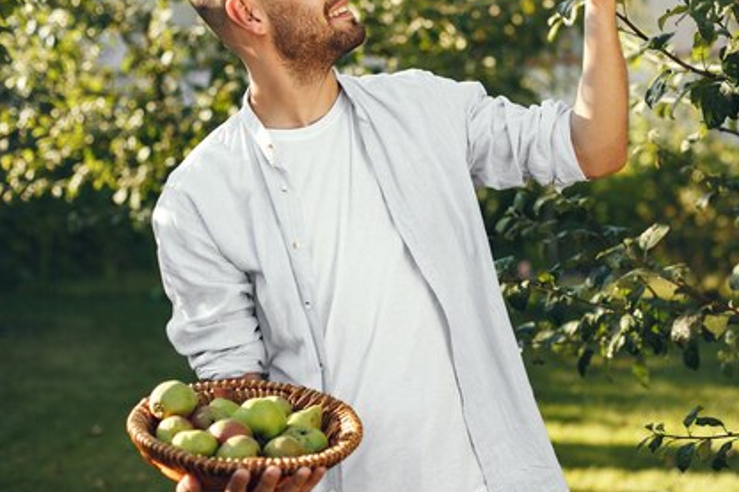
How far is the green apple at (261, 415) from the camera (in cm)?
224.2
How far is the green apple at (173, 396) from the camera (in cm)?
235.4
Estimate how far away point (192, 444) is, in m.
2.184
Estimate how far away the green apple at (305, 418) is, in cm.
223.4
